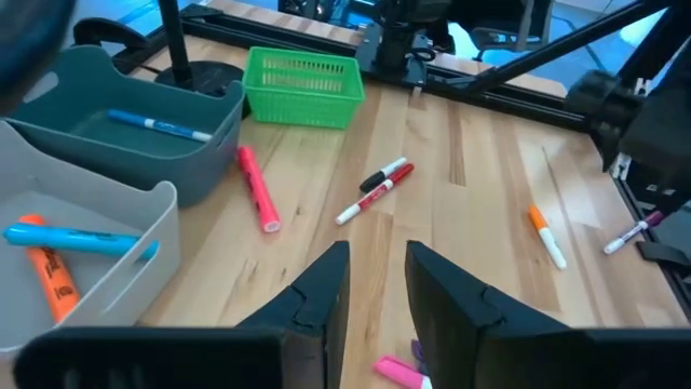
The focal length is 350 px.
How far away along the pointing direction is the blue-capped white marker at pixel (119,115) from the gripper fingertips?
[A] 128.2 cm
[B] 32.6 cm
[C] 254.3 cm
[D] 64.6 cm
[B] 32.6 cm
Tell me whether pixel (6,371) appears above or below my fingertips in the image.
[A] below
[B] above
[A] below
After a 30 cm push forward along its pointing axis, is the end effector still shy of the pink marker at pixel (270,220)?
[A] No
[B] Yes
[A] No
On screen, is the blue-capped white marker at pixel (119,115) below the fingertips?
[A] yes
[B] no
[B] no
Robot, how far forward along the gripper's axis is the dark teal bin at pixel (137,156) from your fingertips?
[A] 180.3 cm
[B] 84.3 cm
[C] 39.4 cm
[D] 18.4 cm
[D] 18.4 cm
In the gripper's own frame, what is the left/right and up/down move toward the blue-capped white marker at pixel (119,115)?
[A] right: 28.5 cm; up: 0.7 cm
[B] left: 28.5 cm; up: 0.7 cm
[B] left: 28.5 cm; up: 0.7 cm
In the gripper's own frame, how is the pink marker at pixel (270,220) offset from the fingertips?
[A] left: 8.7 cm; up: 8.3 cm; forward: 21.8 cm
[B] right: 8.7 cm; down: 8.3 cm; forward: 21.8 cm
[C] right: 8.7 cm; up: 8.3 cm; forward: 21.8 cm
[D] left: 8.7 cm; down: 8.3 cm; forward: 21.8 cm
[D] left: 8.7 cm; down: 8.3 cm; forward: 21.8 cm
